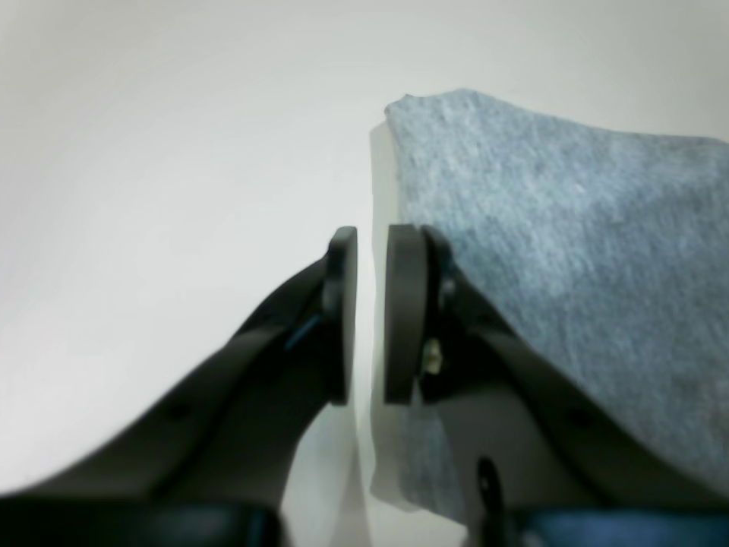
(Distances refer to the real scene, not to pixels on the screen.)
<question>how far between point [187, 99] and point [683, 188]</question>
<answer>The distance separating point [187, 99] and point [683, 188] is roughly 22.5 cm.</answer>
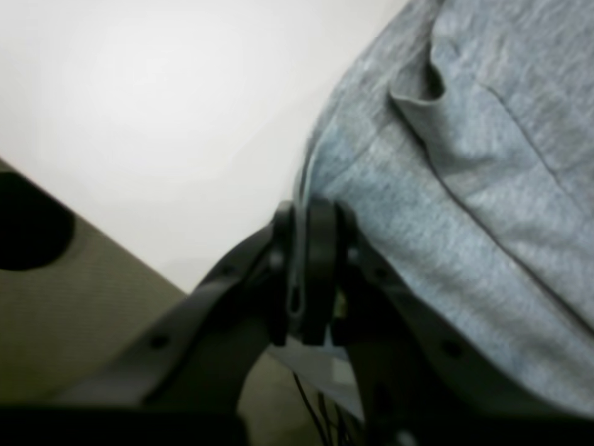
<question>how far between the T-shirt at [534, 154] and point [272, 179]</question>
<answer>The distance separating the T-shirt at [534, 154] and point [272, 179] is roughly 11.2 cm.</answer>
